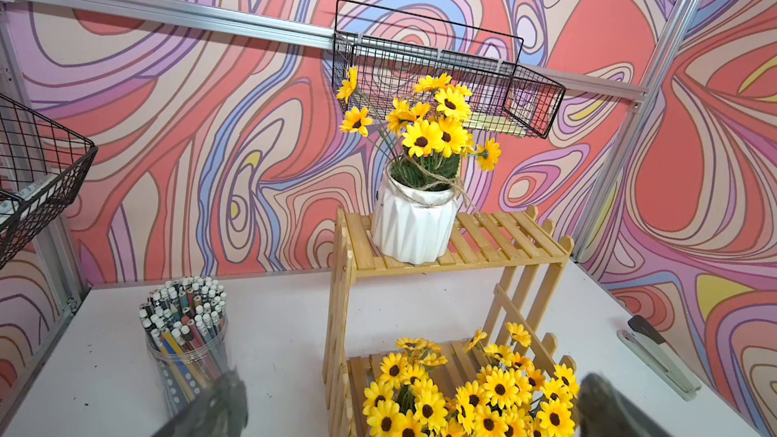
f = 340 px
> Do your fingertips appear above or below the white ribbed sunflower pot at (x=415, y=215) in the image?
below
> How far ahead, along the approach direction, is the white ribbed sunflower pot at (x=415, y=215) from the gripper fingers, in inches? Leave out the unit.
9.1
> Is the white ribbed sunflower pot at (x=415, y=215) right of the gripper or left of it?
right
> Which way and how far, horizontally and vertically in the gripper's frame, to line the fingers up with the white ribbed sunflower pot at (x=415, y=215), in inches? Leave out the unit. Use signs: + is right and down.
[0.4, 3.0]
